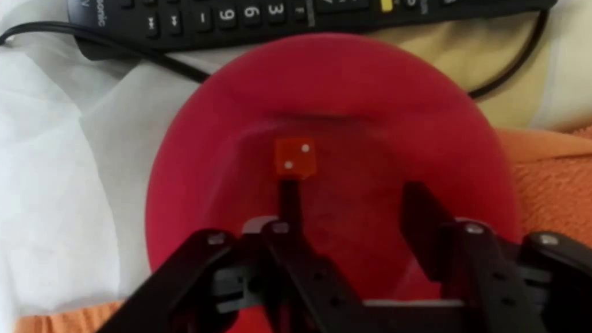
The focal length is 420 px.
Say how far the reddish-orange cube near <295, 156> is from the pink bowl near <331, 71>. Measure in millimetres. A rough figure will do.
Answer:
approx. 36 mm
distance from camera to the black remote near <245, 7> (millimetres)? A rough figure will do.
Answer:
approx. 179 mm
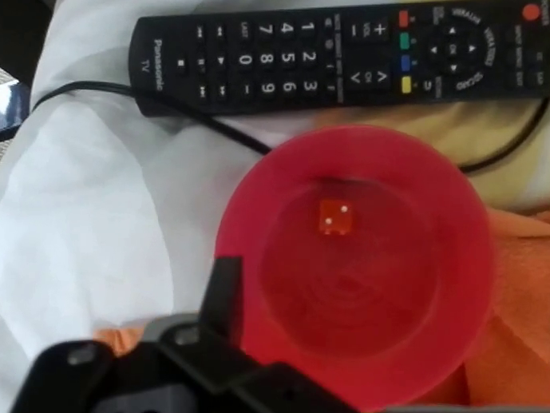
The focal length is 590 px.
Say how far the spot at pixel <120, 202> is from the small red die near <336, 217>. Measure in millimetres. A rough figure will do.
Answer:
approx. 109 mm
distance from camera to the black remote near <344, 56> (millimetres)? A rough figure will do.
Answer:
approx. 291 mm
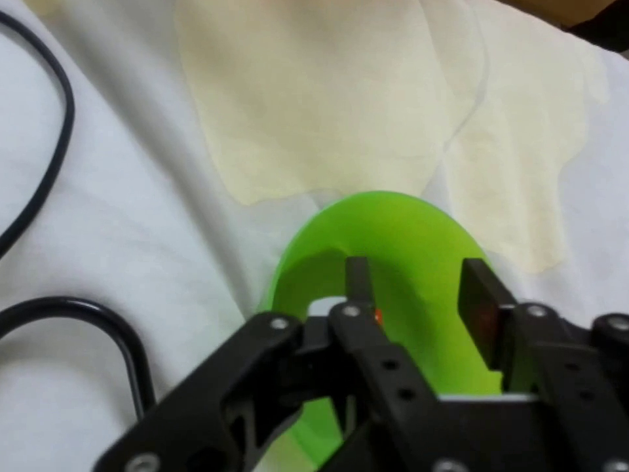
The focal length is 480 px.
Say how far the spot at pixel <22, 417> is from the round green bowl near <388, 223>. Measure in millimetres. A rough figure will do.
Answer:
approx. 156 mm
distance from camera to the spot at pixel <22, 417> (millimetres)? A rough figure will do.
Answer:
approx. 158 mm
